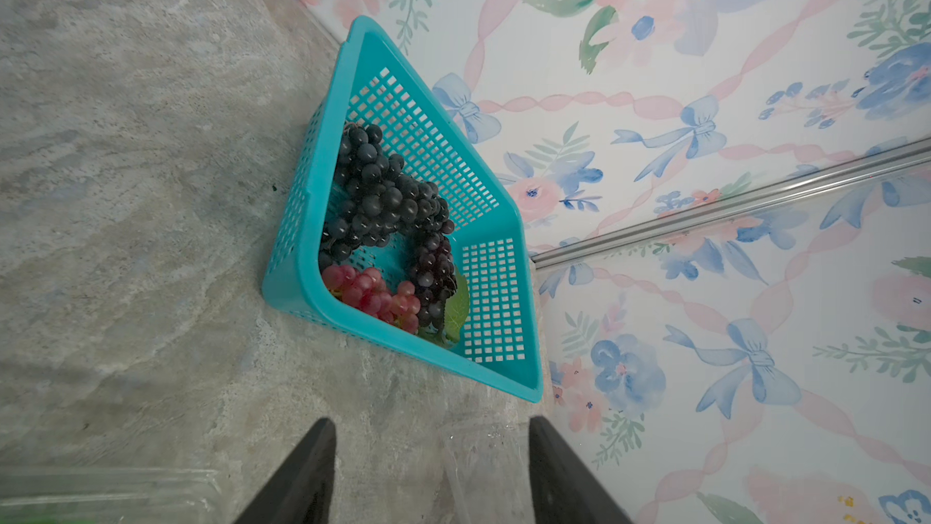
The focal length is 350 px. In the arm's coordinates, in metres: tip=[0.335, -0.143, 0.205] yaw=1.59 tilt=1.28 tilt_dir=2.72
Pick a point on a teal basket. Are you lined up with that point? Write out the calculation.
Teal basket: at (377, 91)
Spot straight below the gripper: (147, 453)
Offset right in the picture ≈ 0.060 m
Offset up in the picture ≈ 0.294 m
Picture right, in the arm's axes = (cos(yaw), sin(yaw)) = (cos(1.59), sin(1.59)) = (-0.019, 1.000)
Picture up, in the arm's axes = (-sin(yaw), cos(yaw)) = (-1.000, -0.019)
Move = offset right × picture right + offset up × picture up = 0.060 × (-0.019, 1.000) + 0.294 × (-1.000, -0.019) = (-0.295, 0.054) m
Target = tip + move = (0.335, -0.143) + (-0.295, 0.054) = (0.040, -0.089) m
Length of the move = √((-0.295)² + 0.054²) = 0.300 m
Lined up (within 0.02 m)? 0.300 ≥ 0.02, so no
